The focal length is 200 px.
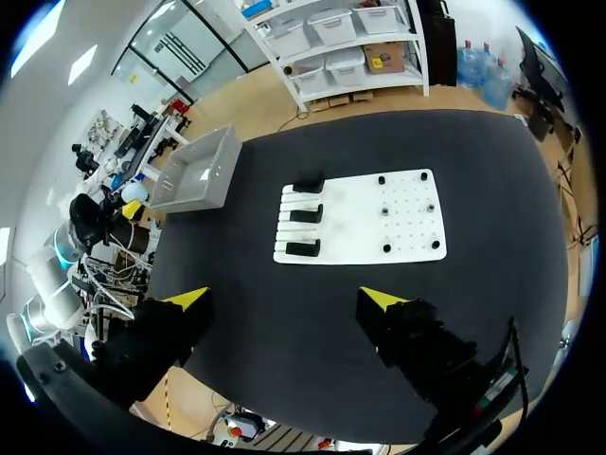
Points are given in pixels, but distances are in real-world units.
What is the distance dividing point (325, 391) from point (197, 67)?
4595 millimetres

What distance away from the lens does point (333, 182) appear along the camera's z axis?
1.198 ft

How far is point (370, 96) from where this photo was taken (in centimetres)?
135.2

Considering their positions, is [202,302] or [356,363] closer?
[202,302]

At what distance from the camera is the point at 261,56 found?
259.8cm

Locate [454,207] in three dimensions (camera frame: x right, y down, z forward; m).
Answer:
(0.270, -0.024, 0.249)

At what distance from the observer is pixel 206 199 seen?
0.440 m

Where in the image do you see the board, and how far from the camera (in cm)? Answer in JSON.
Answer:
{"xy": [360, 223], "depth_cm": 31.5}

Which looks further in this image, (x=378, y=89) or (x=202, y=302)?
(x=378, y=89)

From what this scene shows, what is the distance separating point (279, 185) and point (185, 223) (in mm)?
336

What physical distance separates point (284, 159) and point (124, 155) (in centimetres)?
214.5

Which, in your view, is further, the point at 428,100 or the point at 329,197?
the point at 428,100

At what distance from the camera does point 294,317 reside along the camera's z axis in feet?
1.021

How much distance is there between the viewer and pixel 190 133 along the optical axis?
9.208 ft

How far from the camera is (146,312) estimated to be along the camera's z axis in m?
0.061

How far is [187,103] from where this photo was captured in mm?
3565

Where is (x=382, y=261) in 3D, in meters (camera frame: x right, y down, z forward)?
(0.137, 0.060, 0.278)

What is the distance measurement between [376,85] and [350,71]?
251 millimetres
